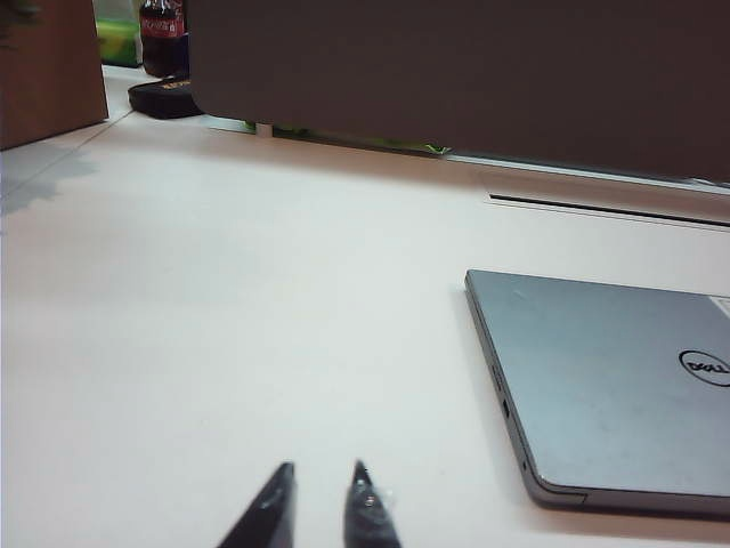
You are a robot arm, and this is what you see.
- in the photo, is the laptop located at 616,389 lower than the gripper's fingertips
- No.
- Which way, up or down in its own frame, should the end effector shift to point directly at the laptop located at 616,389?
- Shift down.
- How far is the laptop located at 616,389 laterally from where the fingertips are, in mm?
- Just about 170 millimeters right.
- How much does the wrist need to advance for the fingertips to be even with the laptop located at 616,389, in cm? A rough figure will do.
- The laptop located at 616,389: 21 centimeters.
